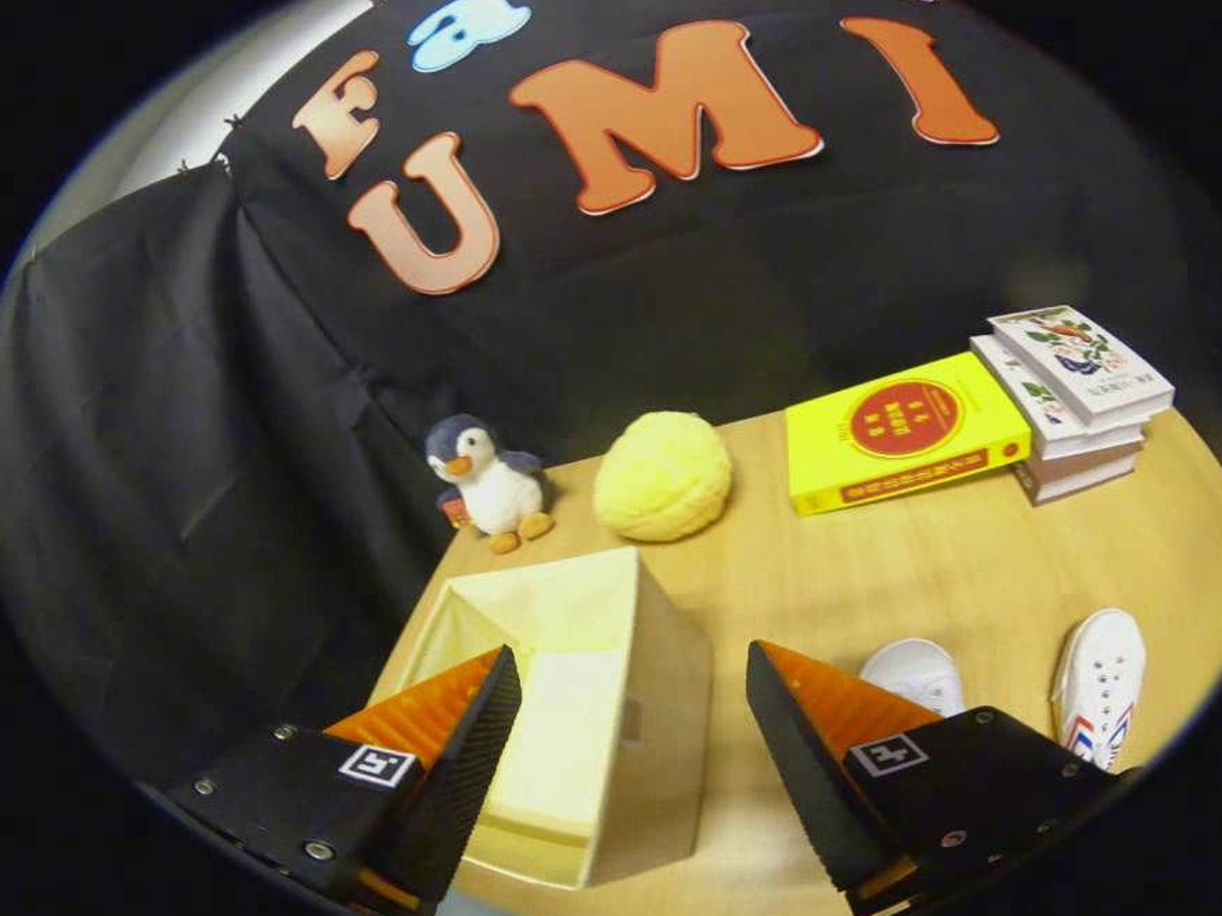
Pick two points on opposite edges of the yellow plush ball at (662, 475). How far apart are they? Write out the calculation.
Physical size ≈ 14.5 cm
Opposite edges: (598, 475), (731, 475)
Size in the image = 731 - 598 = 133 px
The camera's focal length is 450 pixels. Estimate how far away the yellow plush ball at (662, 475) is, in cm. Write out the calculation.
Depth = focal length × physical size / size in the image = 450 × 14.5 / 133 = 49.1 cm
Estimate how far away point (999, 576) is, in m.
0.287
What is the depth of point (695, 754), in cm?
26.5
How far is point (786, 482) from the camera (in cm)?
52.1
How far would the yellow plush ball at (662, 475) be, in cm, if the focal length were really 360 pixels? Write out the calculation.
Depth = focal length × physical size / size in the image = 360 × 14.5 / 133 = 39.2 cm
